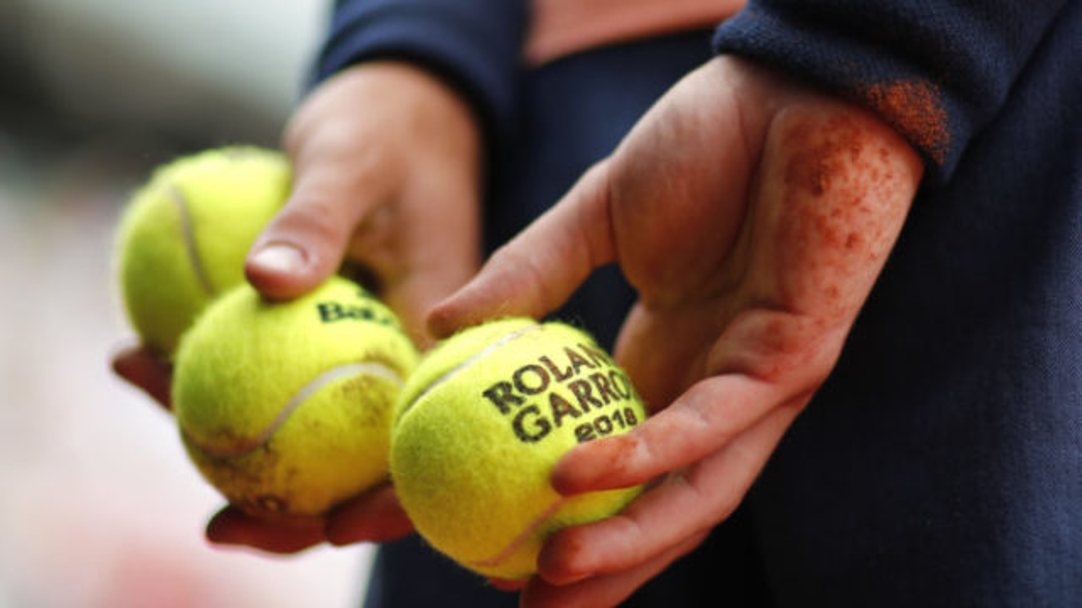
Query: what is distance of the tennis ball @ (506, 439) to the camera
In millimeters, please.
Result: approx. 353mm
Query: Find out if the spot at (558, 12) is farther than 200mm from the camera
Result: yes
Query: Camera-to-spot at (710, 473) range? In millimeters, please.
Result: approx. 357mm
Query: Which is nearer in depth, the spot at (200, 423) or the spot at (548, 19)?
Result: the spot at (200, 423)
